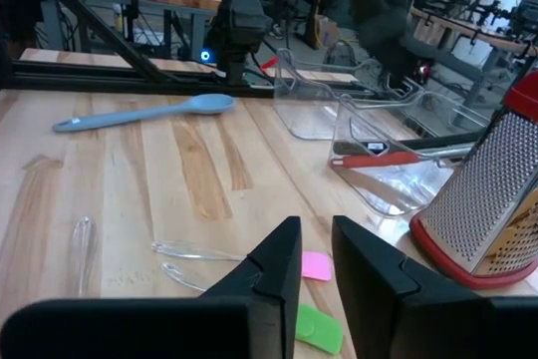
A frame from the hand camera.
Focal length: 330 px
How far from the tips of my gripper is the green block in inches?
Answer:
8.1 in
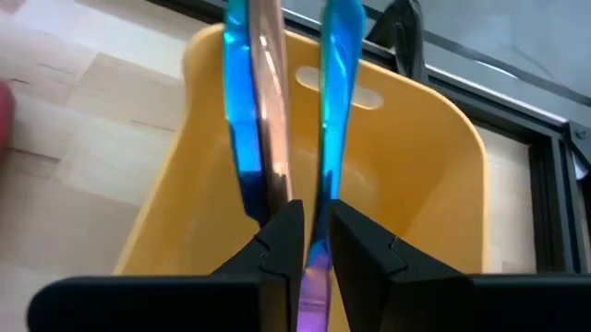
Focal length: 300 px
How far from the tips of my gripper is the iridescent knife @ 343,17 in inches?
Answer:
3.3 in
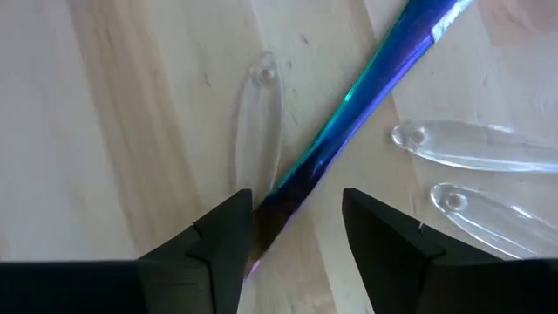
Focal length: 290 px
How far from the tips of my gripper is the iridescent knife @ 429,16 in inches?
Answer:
3.5 in
